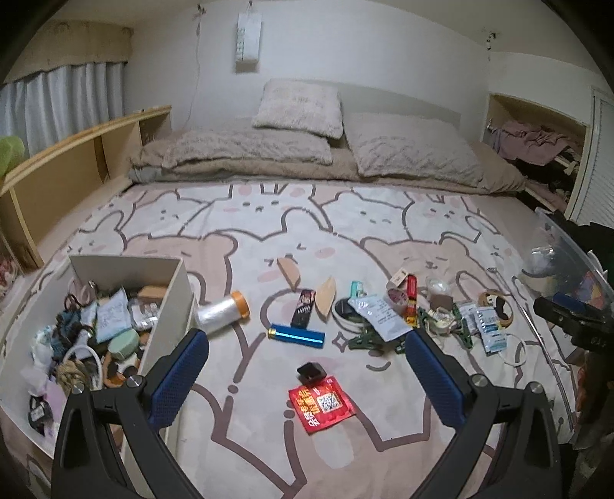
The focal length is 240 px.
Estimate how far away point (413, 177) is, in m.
0.87
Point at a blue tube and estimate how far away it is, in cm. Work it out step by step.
Pixel: (296, 336)
Edge pixels: (267, 330), (324, 341)
Size in pixels = √((324 - 267)² + (341 - 330)²) = 58 px
Actual size ≈ 8.6 cm
Distance from the camera = focal length · actual size / size in pixels = 240 · 8.6 / 58 = 35.6 cm
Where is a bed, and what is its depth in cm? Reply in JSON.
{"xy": [384, 230], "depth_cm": 59.1}
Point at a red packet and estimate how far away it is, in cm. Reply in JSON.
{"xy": [321, 404], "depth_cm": 25.3}
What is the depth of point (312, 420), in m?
0.24
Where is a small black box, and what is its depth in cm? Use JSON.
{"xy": [312, 372], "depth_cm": 27.4}
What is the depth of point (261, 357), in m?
0.31
